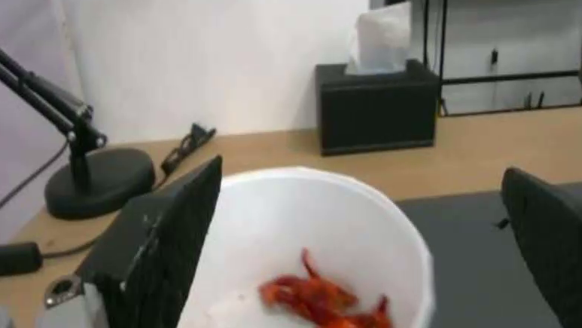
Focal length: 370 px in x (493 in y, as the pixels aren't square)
By my estimate, the black tissue box is 62.6 centimeters from the camera.
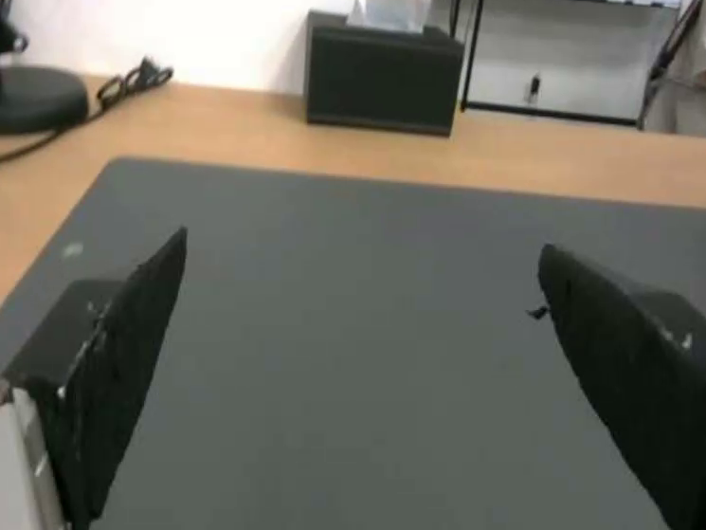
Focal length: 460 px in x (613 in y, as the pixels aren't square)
By my estimate, the black tissue box is 61.7 centimeters from the camera.
